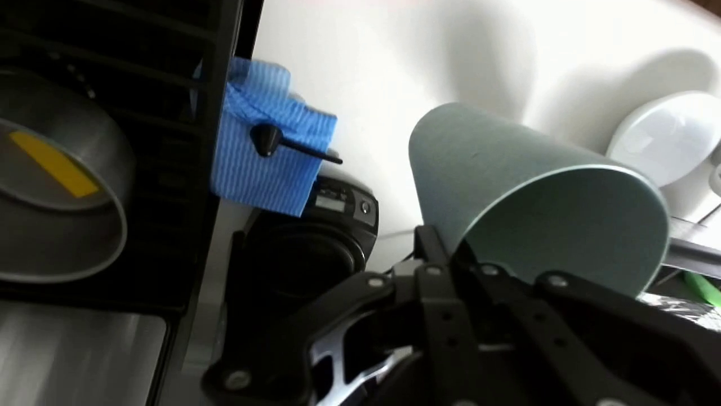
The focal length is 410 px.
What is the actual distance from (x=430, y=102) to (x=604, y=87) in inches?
7.99

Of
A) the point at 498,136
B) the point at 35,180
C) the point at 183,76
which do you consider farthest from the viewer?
the point at 35,180

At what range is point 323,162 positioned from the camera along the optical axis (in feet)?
1.621

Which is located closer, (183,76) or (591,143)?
(183,76)

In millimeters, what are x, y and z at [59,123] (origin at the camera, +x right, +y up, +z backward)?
(-234, 63, -317)

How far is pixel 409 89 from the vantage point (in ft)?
1.463

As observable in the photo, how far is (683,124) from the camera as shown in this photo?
501mm

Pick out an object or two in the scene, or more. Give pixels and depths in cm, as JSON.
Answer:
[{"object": "blue cup", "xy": [507, 149], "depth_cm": 16.2}]

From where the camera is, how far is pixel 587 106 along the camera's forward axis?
48.8cm

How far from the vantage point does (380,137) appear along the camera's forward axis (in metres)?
0.481

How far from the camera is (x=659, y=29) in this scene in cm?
43.5

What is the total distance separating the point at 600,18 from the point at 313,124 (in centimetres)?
31.4

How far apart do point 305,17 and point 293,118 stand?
3.99 inches

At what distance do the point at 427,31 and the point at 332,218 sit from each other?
23.0 cm

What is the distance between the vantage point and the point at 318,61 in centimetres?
41.4

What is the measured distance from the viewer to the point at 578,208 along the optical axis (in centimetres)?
19.6

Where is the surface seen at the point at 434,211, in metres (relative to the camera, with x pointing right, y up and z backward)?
(0.030, -0.002, -0.174)

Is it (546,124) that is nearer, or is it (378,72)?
(378,72)
